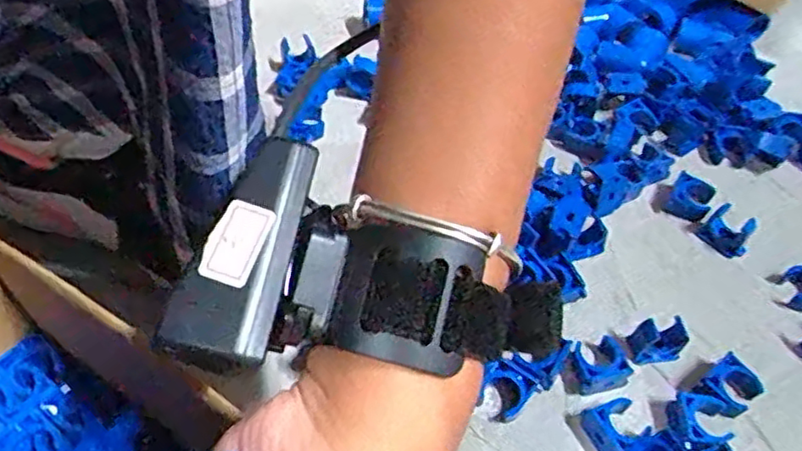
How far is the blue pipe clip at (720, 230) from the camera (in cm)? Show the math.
Edges: (697, 225), (745, 253)
Real span ≈ 3.5 cm
Apparent span = √((745 − 697)² + (253 − 225)²) = 56 px
Focal length ≈ 660 px
Distance = focal length × real span ÷ apparent span = 660 × 3.5 ÷ 56 = 41.2 cm
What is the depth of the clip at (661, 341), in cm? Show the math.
Edges: (624, 339), (689, 339)
Real span ≈ 3.6 cm
Apparent span = 689 − 624 = 65 px
Distance = focal length × real span ÷ apparent span = 660 × 3.6 ÷ 65 = 36.6 cm
